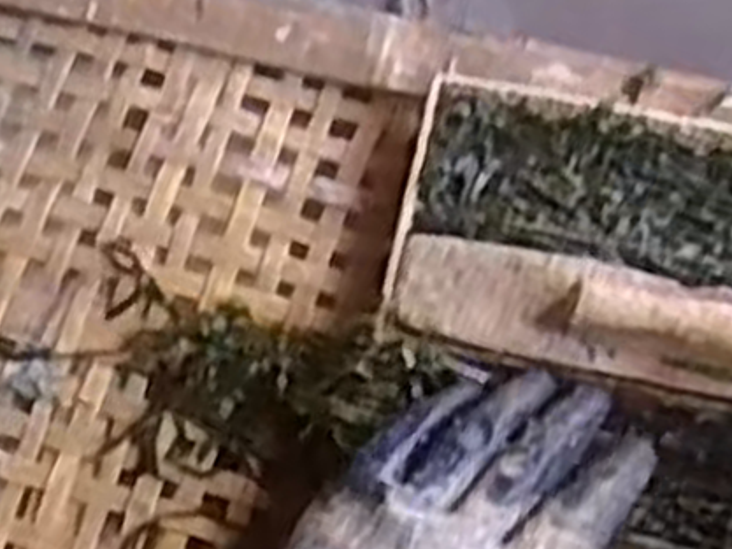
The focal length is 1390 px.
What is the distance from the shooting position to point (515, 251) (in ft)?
1.857

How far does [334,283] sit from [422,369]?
6.5 cm

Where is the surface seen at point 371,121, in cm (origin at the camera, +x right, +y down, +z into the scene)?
(0.2, -6.8, 62.9)

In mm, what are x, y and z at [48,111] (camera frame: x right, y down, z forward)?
(-145, -74, 634)

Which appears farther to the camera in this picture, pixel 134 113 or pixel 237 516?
pixel 134 113

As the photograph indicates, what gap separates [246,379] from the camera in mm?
558

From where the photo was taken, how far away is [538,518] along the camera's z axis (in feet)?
1.596

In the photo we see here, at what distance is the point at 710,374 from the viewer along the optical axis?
1.753 feet

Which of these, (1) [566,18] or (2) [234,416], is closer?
(2) [234,416]

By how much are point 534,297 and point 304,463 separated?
0.373ft

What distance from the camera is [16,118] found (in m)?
0.633

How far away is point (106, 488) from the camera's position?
550mm

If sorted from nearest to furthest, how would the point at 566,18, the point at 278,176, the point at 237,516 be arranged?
1. the point at 237,516
2. the point at 278,176
3. the point at 566,18

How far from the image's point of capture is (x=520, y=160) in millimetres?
594

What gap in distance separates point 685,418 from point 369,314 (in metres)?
0.129

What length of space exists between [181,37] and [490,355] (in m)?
0.214

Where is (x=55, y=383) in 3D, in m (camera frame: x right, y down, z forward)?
(-0.129, 0.045, 0.570)

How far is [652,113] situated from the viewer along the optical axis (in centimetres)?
60.1

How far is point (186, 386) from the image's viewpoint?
0.559 metres

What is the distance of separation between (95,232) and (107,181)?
0.087 feet

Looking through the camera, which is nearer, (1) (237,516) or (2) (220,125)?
(1) (237,516)

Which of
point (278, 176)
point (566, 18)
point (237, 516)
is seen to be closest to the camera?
point (237, 516)

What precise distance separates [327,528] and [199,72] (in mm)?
245
